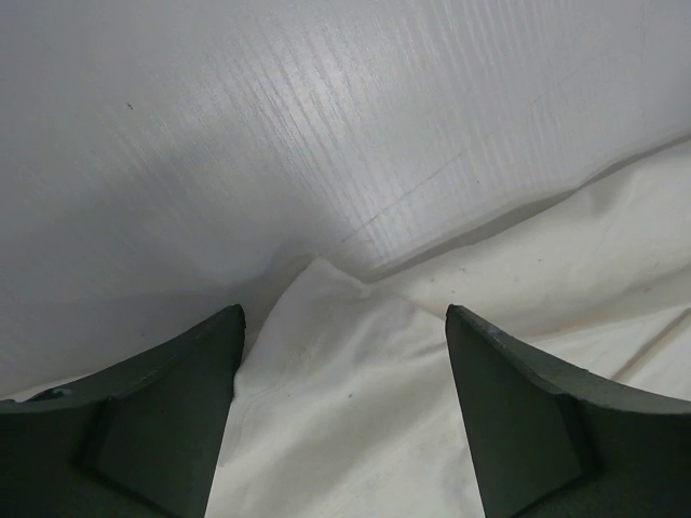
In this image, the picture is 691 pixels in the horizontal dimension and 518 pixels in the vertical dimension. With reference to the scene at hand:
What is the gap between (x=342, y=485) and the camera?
0.603 ft

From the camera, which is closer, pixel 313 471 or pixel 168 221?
pixel 168 221

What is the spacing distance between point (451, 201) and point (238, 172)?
0.087 meters

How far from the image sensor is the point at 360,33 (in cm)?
13.4

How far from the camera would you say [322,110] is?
0.452ft

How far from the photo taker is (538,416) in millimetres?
82

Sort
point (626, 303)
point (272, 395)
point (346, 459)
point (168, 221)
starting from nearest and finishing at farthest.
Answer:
point (168, 221) → point (272, 395) → point (346, 459) → point (626, 303)

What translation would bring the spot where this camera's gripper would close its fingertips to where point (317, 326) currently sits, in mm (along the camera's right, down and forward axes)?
(-10, 6, 14)

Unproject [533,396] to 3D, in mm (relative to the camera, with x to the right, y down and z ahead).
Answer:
(37, 26, 84)

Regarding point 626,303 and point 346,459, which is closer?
point 346,459

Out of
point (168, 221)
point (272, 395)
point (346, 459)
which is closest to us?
point (168, 221)

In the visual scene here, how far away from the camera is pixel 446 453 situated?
228 mm

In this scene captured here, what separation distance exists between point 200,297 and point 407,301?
0.266ft

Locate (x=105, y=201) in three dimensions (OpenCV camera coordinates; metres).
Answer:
(-0.070, -0.018, 0.121)

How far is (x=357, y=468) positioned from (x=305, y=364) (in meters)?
0.060

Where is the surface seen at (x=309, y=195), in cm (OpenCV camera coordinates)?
(-1.3, -2.4, 14.7)

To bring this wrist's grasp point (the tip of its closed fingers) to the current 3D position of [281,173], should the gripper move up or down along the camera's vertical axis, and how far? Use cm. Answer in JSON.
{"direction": "up", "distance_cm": 4.8}

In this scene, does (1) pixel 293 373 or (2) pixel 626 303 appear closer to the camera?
(1) pixel 293 373

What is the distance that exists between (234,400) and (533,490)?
0.329 feet

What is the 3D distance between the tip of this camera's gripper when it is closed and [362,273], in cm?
2.5

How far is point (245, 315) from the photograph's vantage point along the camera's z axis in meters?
0.153

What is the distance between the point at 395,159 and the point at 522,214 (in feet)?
0.247

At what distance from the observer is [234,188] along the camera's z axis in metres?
0.135

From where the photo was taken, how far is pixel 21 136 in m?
0.107

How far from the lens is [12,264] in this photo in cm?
11.6

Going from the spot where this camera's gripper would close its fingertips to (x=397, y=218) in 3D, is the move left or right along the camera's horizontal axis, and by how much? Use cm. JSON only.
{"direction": "right", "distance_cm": 2.1}
